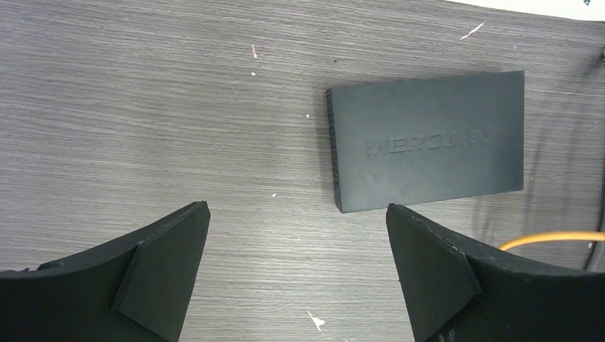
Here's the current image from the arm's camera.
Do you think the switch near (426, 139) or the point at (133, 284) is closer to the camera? The point at (133, 284).
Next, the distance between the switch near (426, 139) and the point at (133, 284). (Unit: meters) 0.224 m.
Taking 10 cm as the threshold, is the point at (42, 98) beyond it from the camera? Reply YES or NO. YES.
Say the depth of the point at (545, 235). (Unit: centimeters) 27.8 cm.
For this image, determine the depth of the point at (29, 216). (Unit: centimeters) 24.8 cm.
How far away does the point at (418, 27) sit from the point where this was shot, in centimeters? 25.7 cm.
